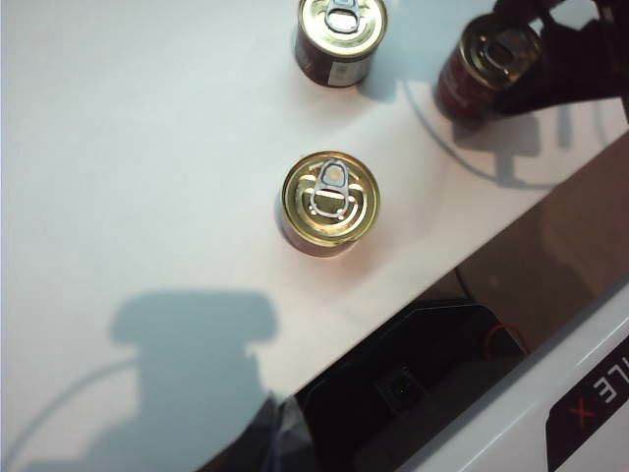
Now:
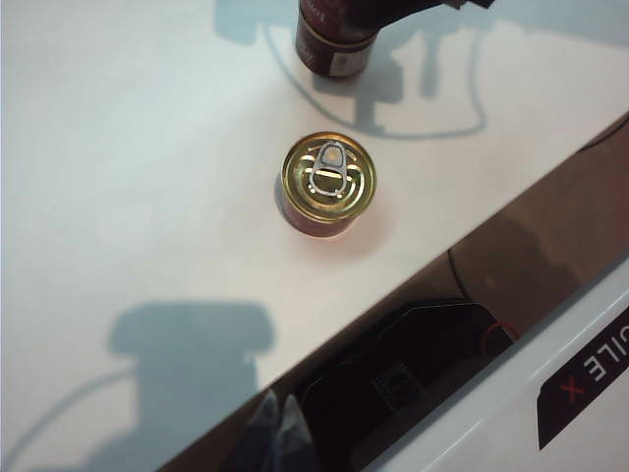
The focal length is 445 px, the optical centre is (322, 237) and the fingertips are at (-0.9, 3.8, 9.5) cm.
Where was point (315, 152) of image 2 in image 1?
[316, 171]
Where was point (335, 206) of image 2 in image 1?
[337, 227]
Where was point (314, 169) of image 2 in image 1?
[315, 190]
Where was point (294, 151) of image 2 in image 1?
[294, 171]
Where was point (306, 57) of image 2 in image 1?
[304, 64]
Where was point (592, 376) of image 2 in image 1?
[602, 398]
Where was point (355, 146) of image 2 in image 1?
[357, 164]
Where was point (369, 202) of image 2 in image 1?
[372, 223]
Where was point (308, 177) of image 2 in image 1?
[308, 198]
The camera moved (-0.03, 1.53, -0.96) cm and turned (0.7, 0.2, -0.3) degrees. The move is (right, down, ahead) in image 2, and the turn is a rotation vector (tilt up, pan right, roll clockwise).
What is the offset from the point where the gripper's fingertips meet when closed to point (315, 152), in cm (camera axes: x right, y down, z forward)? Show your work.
Match in image 1: (316, 171)
Lens distortion: small
Corrected for the turn = (316, 171) rotated by (-0.7, -0.2, 0.3) degrees = (315, 177)
Parallax in y = 177 − 152 = 25 px
Pixels from centre = 177 − 237 = -60 px
Depth = (focal length × move down − pixels from centre × move ahead) ÷ parallax = (445 × 1.53 − (-60) × (-0.96)) ÷ 25 = (680.85 − 57.6) ÷ 25 = 623.25 ÷ 25 = 24.9 cm
Right of the camera = (x − centre x) × depth ÷ focal length = (315 − 322) × 24.9 ÷ 445 = -0.4 cm
Down from the camera = (y − centre y) × depth ÷ focal length = (152 − 237) × 24.9 ÷ 445 = -4.8 cm
Offset = (right, down, depth) − fingertips = (-0.4, -4.8, 24.9) − (-0.9, 3.8, 9.5) = (0.5, -8.6, 15.4) cm
Would the fingertips close on that exact spot? no
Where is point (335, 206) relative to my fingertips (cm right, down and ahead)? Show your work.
Match in image 1: (337, 227)
Lens distortion: small
Corrected for the turn = (337, 227) rotated by (-0.7, -0.2, 0.3) degrees = (335, 233)
Parallax in y = 233 − 206 = 27 px
Pixels from centre = 233 − 237 = -4 px
Depth = (focal length × move down − pixels from centre × move ahead) ÷ parallax = (445 × 1.53 − (-4) × (-0.96)) ÷ 27 = (680.85 − 3.84) ÷ 27 = 677.01 ÷ 27 = 25.1 cm
Right of the camera = (x − centre x) × depth ÷ focal length = (335 − 322) × 25.1 ÷ 445 = 0.7 cm
Down from the camera = (y − centre y) × depth ÷ focal length = (206 − 237) × 25.1 ÷ 445 = -1.7 cm
Offset = (right, down, depth) − fingertips = (0.7, -1.7, 25.1) − (-0.9, 3.8, 9.5) = (1.6, -5.5, 15.6) cm
Would the fingertips close on that exact spot? no
